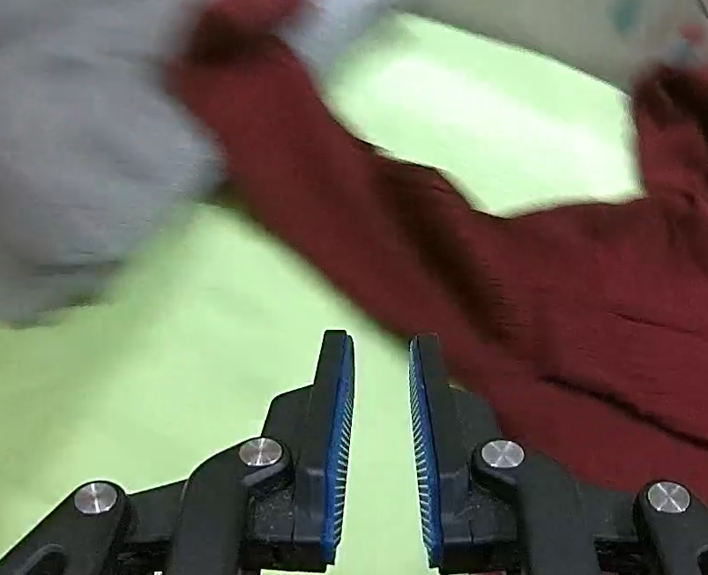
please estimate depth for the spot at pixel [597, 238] 15.2 in
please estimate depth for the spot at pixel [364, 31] 18.6 in
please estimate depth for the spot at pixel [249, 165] 13.4 in
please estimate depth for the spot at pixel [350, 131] 15.0 in
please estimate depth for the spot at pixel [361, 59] 19.0 in
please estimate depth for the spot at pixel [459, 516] 2.8 in
